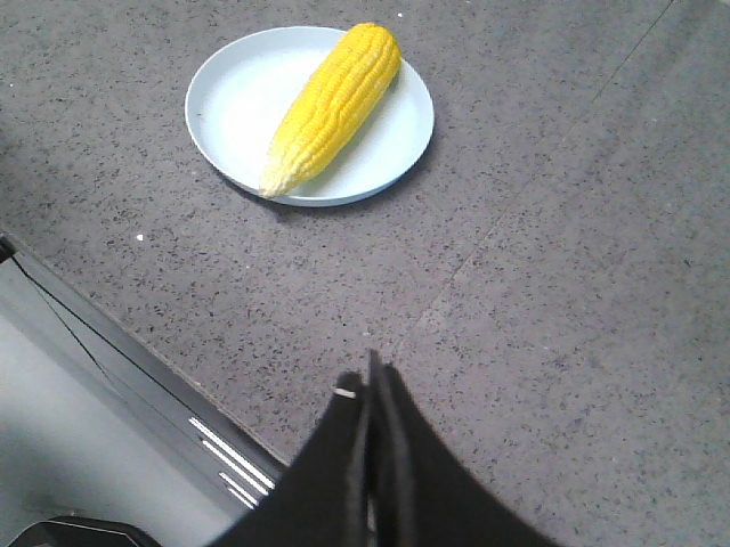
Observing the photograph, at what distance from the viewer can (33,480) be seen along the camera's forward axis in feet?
3.329

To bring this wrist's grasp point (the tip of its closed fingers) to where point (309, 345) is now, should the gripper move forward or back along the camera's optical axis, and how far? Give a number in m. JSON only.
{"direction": "forward", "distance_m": 0.221}

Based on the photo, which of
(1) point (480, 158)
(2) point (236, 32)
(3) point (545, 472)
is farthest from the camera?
(2) point (236, 32)

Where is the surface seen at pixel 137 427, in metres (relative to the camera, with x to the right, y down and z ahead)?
(-0.426, 0.319, 1.077)

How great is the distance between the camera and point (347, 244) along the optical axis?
0.381m

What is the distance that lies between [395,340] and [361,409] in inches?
9.93

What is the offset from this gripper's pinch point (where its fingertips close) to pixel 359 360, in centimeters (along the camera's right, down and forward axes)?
(-0.4, 2.8, 21.9)

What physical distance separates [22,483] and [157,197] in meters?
0.895

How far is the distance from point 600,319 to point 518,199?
0.105 metres

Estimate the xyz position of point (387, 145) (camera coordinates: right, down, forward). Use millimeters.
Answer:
(20, -89, 432)

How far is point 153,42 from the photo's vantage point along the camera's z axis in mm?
474

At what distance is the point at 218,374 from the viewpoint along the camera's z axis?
323 millimetres

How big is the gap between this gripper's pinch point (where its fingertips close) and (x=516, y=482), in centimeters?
22.4

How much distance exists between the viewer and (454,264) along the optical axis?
14.95 inches

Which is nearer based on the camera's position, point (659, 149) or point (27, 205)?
point (27, 205)

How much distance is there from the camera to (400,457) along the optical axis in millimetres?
80

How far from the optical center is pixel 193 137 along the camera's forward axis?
392 mm

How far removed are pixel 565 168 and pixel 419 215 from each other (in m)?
0.130

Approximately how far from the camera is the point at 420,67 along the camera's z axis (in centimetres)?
49.1

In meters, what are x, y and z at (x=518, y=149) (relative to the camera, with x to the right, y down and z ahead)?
(0.124, -0.087, 0.446)

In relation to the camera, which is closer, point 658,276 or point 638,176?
point 658,276

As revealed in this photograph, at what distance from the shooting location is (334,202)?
381 mm

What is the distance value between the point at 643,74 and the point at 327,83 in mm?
305

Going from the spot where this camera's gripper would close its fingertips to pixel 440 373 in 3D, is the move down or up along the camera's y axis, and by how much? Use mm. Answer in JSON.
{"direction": "down", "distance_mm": 36}

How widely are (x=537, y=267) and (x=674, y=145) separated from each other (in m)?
0.187

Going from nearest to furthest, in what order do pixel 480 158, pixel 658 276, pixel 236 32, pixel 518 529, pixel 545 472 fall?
pixel 518 529 → pixel 545 472 → pixel 658 276 → pixel 480 158 → pixel 236 32

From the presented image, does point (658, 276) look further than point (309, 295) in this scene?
Yes
